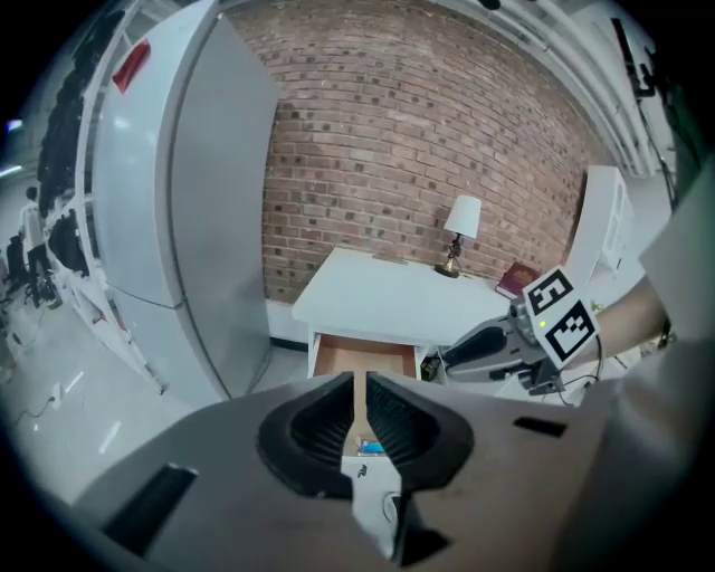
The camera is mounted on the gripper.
Input: In terms of depth, which comes first from the camera: pixel (231, 159) or pixel (272, 174)?
Output: pixel (231, 159)
Input: Estimate the distance from the camera to pixel (467, 284). A rough figure will do. Say it as you would aloud.
Output: seven hundred thirty-one millimetres
Input: Compared with pixel (304, 272), is pixel (368, 200) farther from the camera? Write 1 for yes and 0 for no.
Output: 0
Input: Pixel (446, 179) is how far from the camera? A rough figure will do. Say it as you would aloud.
Output: seven hundred one millimetres
Input: Depth reading at pixel (315, 191)? A rough figure will do. Say it as you would aloud.
Output: seven hundred thirty-seven millimetres
